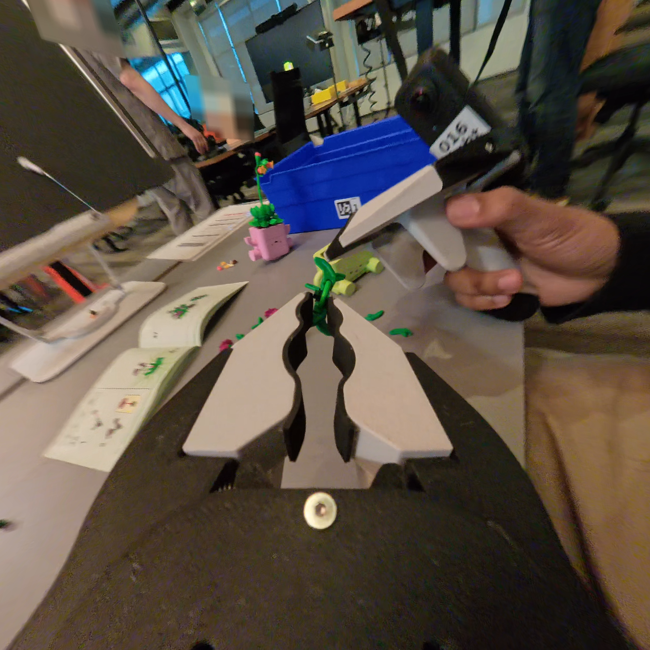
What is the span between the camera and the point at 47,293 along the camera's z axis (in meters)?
3.025

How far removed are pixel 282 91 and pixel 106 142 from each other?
1955 mm

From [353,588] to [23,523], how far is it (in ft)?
1.047

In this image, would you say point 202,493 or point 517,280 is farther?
point 517,280

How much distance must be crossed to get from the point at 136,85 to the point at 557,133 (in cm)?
208.9

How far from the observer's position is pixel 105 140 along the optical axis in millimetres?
387

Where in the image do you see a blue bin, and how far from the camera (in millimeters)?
[344,172], 374 millimeters

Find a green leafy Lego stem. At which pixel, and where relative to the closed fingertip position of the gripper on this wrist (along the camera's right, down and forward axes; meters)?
(325, 278), offset (0.000, -0.011, -0.004)

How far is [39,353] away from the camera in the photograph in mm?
436

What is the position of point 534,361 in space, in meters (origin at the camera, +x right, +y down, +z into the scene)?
(0.181, 0.031, 0.235)

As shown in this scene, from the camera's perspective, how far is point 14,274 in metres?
0.329

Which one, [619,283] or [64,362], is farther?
[64,362]

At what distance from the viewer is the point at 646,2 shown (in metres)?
1.275

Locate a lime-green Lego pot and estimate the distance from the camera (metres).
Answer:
(355,269), 0.311 metres

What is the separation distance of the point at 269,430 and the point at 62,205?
1.554 feet

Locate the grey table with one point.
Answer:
(457,337)

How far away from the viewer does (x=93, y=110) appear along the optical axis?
38.1 cm

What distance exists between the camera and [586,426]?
184mm

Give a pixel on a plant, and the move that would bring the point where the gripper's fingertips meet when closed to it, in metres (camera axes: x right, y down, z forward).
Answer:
[269,239], offset (-0.083, -0.112, 0.252)

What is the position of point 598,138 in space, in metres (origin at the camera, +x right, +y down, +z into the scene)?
(1.909, -1.301, 1.904)

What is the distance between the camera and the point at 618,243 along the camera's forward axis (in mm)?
163

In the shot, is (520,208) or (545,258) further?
(545,258)

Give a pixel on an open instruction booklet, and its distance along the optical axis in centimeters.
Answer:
(176, 316), 34.8 centimeters
